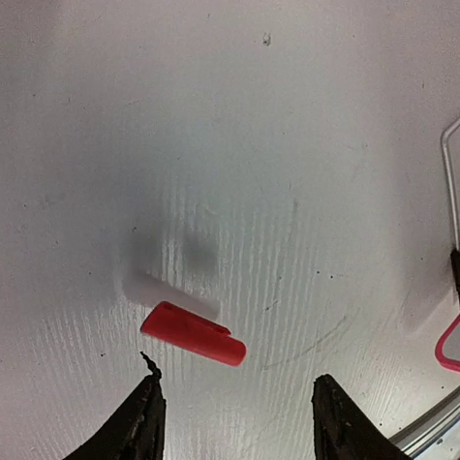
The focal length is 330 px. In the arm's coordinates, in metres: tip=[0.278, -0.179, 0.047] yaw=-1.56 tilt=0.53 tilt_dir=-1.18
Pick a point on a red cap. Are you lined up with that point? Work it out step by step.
Red cap: at (169, 323)
Spot straight below the gripper: (203, 336)
Error right in the image ≈ -0.012 m
Error up in the image ≈ 0.008 m
Image right, in the arm's axes = (cos(yaw), sin(yaw)) = (cos(-1.56), sin(-1.56)) = (0.011, -1.000)
Image up, in the arm's axes = (-sin(yaw), cos(yaw)) = (1.000, 0.011)
Move = error right × image right + error up × image up = -0.012 × (0.011, -1.000) + 0.008 × (1.000, 0.011) = (0.008, 0.012) m
Goal = tip + move = (0.278, -0.179) + (0.008, 0.012) = (0.286, -0.167) m
Length of the move = √(0.008² + 0.012²) = 0.014 m
Lined up (within 0.02 m)? 0.014 < 0.02, so yes
